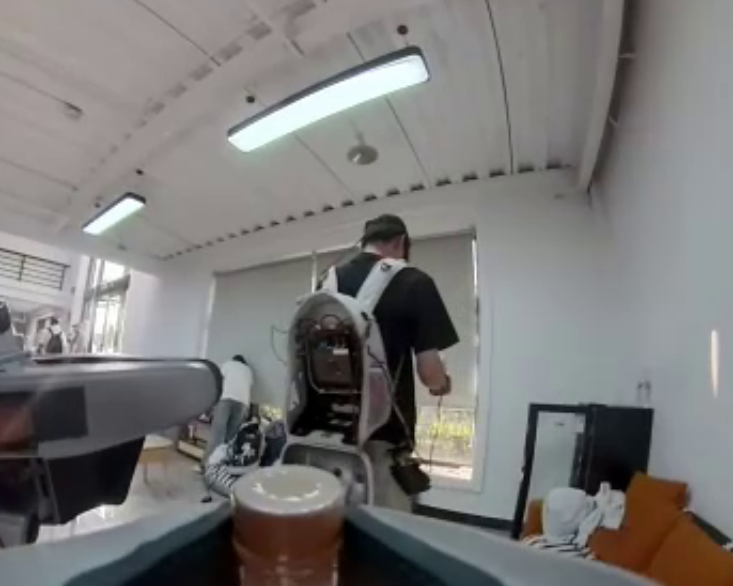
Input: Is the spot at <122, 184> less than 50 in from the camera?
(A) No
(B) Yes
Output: (A) No
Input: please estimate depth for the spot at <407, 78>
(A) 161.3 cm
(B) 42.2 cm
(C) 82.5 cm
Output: (A) 161.3 cm
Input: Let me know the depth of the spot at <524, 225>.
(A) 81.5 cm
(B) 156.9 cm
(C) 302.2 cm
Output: (C) 302.2 cm
